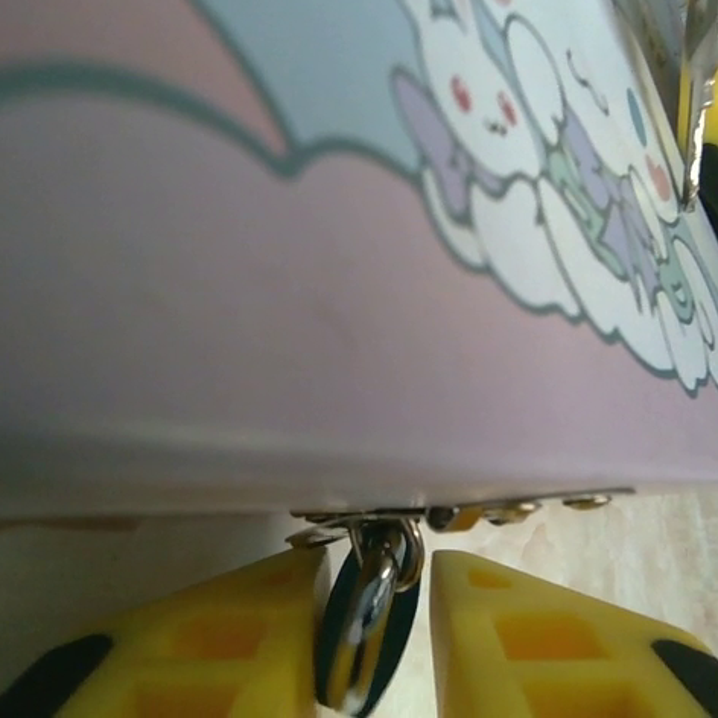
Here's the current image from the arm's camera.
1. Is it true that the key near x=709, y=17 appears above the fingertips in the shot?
yes
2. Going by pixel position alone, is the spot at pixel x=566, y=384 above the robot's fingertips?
yes
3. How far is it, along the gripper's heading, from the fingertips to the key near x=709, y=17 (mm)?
~23 mm
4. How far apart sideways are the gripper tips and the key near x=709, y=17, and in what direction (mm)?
right by 44 mm
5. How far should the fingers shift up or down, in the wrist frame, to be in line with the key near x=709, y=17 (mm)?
up by 78 mm
